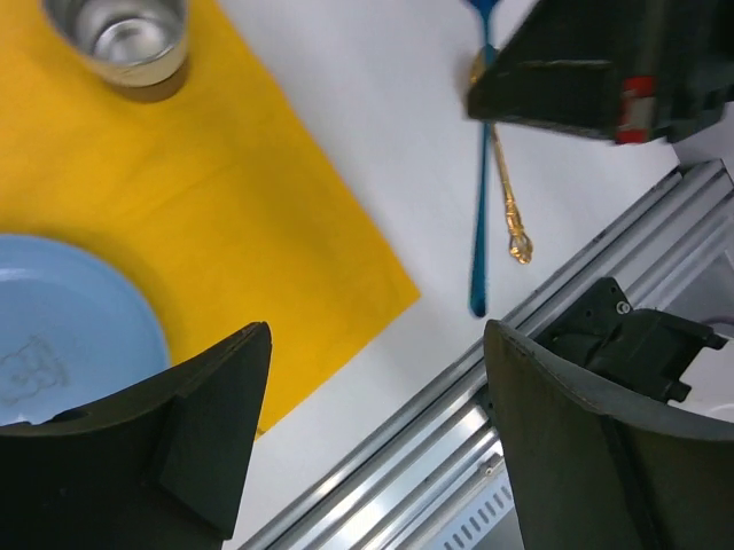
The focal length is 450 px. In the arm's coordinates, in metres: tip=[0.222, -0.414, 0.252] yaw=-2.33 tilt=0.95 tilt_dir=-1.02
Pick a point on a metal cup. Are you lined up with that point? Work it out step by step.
Metal cup: pixel (120, 41)
Where the gripper would land if it went straight down: (282, 308)
Offset right in the image ≈ -0.120 m
Offset up in the image ≈ 0.196 m
Image right, in the arm's axes = (cos(yaw), sin(yaw)) = (cos(-2.33), sin(-2.33)) = (-0.688, -0.725)
Image up, in the arm's axes = (-sin(yaw), cos(yaw)) = (0.725, -0.688)
Move = offset right × image right + offset up × image up = -0.120 × (-0.688, -0.725) + 0.196 × (0.725, -0.688) = (0.225, -0.048) m
Goal = tip + move = (0.222, -0.414) + (0.225, -0.048) = (0.447, -0.462) m
Length of the move = √(0.225² + (-0.048)²) = 0.230 m
Lined up (within 0.02 m)? 0.230 ≥ 0.02, so no
